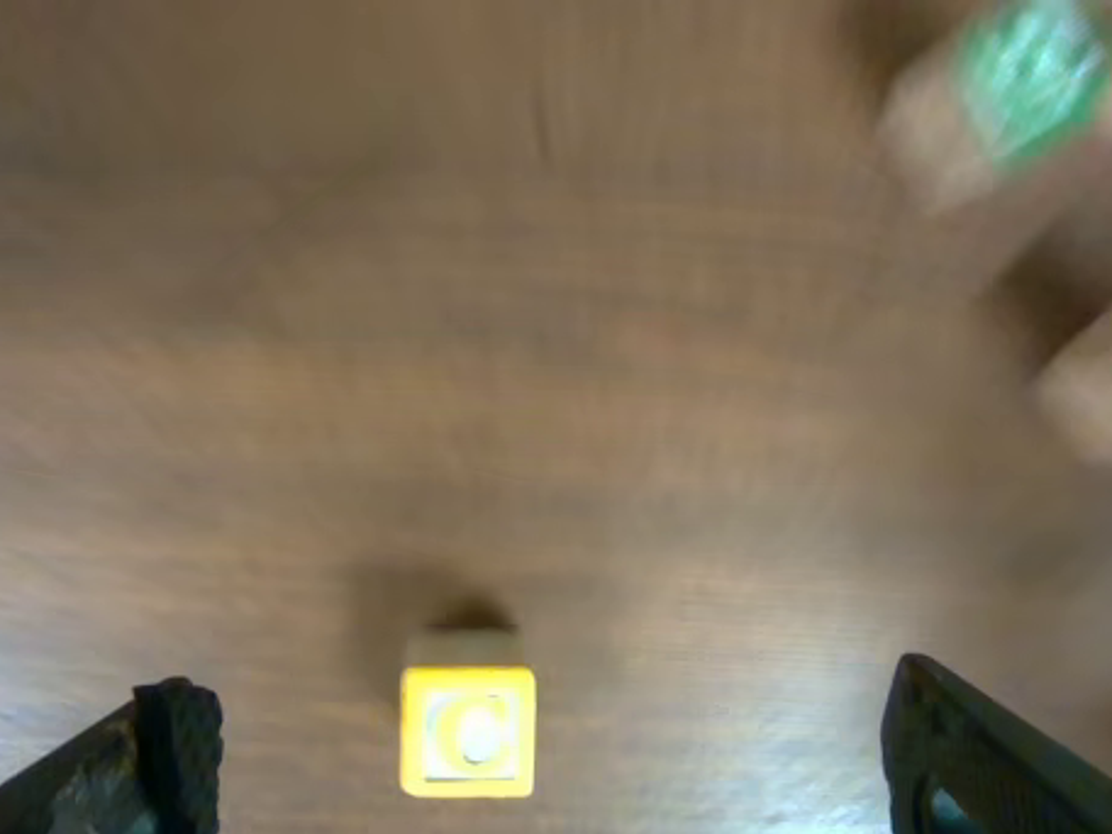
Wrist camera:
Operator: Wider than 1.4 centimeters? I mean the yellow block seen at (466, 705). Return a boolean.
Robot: True
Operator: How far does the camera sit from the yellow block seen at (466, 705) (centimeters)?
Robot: Somewhere near 17.4 centimeters.
